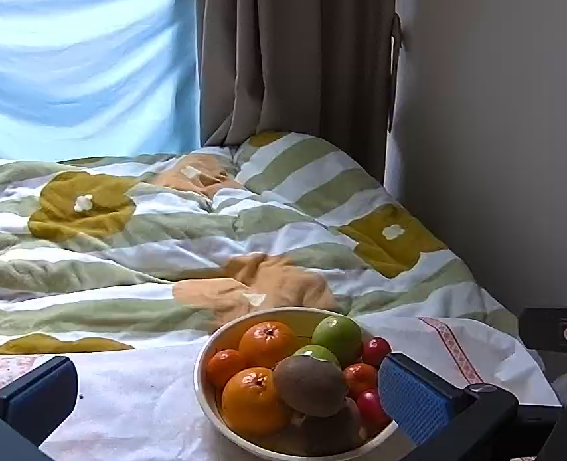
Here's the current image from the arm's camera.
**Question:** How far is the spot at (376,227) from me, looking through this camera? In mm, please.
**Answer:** 1116 millimeters

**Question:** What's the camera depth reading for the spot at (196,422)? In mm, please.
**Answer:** 424 millimeters

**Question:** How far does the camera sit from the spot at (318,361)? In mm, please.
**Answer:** 392 millimeters

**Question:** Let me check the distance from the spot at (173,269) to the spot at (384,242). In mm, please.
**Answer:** 453 millimeters

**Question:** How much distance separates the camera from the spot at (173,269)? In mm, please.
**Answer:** 937 millimeters

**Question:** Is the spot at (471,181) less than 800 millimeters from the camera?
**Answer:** no

